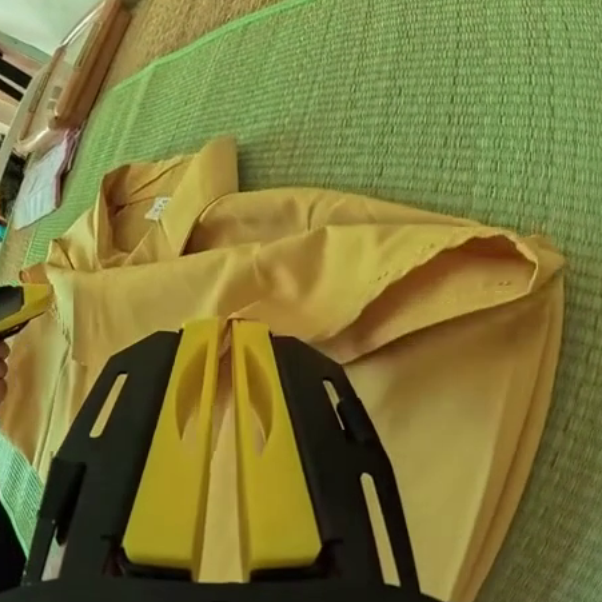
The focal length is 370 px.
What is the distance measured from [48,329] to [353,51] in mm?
664

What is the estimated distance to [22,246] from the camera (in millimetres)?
917

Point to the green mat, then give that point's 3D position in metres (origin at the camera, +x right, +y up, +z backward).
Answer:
(510, 82), at (0.173, 0.172, -0.252)

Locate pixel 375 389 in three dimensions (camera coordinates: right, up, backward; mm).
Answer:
(52, -59, -253)

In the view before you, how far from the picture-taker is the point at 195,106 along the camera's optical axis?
488 millimetres

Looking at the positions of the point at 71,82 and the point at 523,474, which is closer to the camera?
the point at 523,474

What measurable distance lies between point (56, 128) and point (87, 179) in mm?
259

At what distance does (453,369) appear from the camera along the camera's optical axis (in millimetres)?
226

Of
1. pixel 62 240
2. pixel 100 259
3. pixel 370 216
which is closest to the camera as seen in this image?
pixel 370 216

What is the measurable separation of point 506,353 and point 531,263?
0.054 meters

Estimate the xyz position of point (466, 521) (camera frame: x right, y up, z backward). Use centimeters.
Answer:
(10.4, -12.5, -19.0)

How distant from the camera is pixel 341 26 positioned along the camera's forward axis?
363mm

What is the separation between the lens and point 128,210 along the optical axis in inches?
20.06

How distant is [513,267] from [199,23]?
0.670 metres

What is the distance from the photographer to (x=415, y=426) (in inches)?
9.05

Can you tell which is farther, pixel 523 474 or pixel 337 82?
pixel 337 82

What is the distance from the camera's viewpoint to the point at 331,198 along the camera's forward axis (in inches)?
11.69

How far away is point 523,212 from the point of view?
0.236m
